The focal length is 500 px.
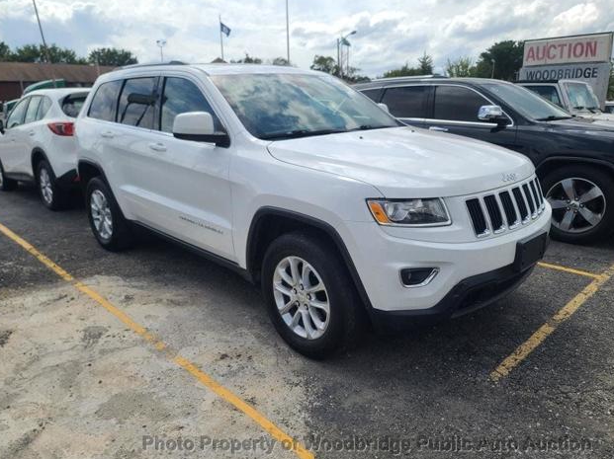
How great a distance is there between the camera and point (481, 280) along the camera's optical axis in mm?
2650

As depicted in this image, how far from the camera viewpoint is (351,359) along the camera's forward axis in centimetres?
314

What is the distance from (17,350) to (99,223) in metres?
2.23

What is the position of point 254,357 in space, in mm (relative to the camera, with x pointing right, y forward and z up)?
(-336, 3189, -826)

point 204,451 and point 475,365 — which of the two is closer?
point 204,451

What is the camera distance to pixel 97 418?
262cm

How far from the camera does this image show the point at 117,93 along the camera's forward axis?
4.94 metres

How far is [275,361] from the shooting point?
3.14m

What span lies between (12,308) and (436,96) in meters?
5.36

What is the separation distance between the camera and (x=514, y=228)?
2920 mm

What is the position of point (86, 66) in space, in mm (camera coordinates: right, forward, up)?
(-29339, 66025, 21712)

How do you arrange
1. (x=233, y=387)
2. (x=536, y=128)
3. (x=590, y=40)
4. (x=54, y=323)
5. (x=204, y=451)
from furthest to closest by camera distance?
(x=590, y=40) > (x=536, y=128) > (x=54, y=323) > (x=233, y=387) > (x=204, y=451)

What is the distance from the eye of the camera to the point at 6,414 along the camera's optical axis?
2662 mm

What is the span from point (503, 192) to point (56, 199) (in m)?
6.20

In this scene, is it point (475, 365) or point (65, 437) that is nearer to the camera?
point (65, 437)

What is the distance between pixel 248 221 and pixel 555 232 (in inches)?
150

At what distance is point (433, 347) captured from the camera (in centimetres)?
327

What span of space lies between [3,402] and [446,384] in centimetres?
250

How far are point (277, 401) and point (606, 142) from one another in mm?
4338

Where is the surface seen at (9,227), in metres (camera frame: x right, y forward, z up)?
(-3.84, 6.41, 0.03)

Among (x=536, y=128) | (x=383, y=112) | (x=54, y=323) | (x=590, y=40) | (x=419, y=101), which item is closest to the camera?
(x=54, y=323)

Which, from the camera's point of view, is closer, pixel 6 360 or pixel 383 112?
pixel 6 360

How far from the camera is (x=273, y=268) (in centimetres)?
316
